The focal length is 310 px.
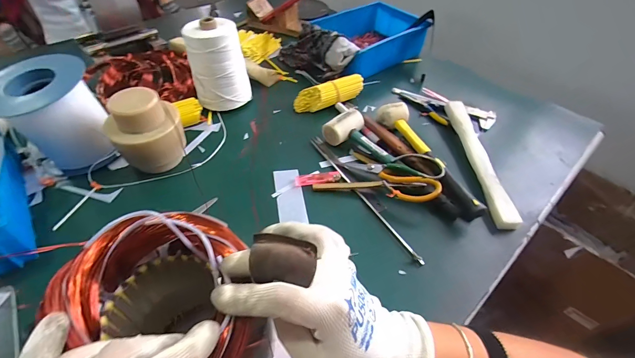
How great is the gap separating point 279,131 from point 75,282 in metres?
0.46

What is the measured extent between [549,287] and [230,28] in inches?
46.37

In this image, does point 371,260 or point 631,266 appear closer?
point 371,260

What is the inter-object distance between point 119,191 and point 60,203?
86 mm

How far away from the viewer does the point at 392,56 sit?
2.676 feet

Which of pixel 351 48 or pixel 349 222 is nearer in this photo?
pixel 349 222

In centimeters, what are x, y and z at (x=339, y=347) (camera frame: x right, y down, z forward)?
(1.5, 11.3, 20.6)

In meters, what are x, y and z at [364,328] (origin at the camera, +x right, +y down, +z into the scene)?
(0.032, 0.101, 0.208)

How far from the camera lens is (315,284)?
21.1 cm

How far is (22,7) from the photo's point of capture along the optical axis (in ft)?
3.85

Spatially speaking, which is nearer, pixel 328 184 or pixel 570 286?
pixel 328 184

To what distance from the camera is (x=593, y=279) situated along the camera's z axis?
2.841ft

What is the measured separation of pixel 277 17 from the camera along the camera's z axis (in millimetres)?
950

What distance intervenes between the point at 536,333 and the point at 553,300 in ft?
0.56

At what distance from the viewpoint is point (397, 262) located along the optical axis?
0.44 m

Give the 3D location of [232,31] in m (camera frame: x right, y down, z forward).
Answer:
(-0.166, -0.286, 0.597)

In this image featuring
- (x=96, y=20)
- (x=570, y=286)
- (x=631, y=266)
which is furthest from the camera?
(x=631, y=266)

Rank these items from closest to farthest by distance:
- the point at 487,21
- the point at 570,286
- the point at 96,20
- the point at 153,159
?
1. the point at 153,159
2. the point at 96,20
3. the point at 570,286
4. the point at 487,21

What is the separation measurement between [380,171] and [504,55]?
49.08 inches

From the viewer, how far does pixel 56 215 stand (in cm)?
48.0

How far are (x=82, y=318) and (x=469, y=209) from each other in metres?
0.48

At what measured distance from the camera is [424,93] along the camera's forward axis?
74.8cm

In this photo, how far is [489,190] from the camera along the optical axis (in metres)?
0.51
